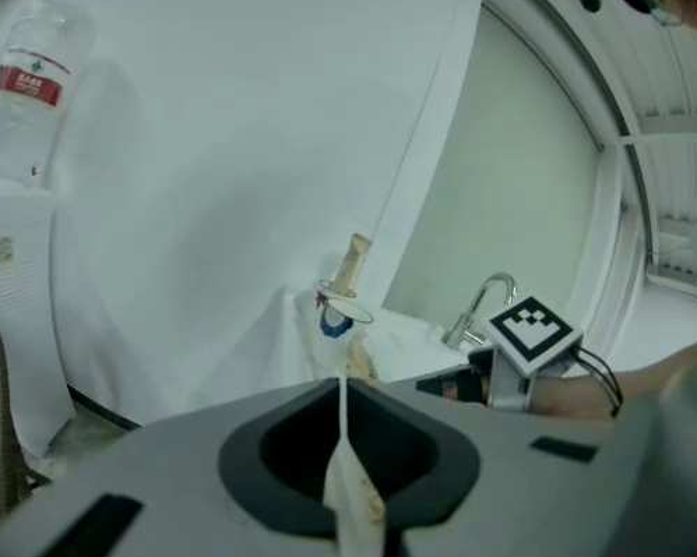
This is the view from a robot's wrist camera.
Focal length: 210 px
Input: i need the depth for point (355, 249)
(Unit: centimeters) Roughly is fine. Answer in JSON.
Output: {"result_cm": 43}
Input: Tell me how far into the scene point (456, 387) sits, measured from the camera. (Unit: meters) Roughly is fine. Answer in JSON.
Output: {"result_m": 0.15}
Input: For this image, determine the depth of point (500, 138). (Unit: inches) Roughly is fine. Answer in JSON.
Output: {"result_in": 27}
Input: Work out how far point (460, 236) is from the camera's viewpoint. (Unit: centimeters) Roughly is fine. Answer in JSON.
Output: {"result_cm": 74}
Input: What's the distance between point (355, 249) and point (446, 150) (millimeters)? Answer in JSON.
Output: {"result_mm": 569}
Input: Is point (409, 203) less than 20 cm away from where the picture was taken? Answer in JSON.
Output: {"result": false}
